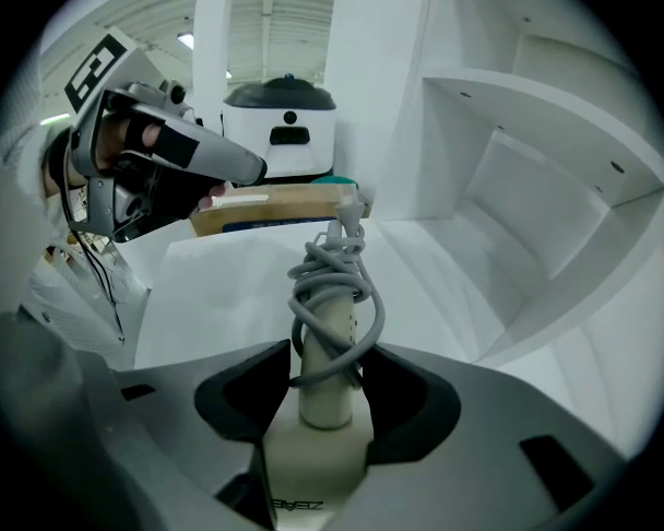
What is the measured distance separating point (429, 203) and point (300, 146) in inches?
22.49

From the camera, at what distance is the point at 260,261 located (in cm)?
20.7

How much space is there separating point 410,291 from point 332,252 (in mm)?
146

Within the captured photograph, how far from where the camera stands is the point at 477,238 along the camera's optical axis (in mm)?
289

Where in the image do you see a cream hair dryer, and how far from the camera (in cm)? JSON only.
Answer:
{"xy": [324, 364], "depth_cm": 7.8}

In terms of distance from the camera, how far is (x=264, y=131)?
49.3 cm

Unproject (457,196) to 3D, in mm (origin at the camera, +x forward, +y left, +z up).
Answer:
(291, -268, 147)

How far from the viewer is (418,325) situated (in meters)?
0.16

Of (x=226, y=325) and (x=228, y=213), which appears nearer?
(x=226, y=325)

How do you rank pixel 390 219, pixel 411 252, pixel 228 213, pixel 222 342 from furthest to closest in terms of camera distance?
pixel 228 213, pixel 390 219, pixel 411 252, pixel 222 342

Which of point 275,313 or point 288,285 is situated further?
point 288,285

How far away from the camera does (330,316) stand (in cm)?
8.5

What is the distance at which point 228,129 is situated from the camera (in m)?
0.47

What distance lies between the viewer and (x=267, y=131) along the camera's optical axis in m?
0.49

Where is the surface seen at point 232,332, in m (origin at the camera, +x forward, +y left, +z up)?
(0.143, 0.099, -0.067)

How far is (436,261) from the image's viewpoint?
235 millimetres

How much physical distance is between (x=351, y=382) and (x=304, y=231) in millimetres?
221

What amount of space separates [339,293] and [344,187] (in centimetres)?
60.1
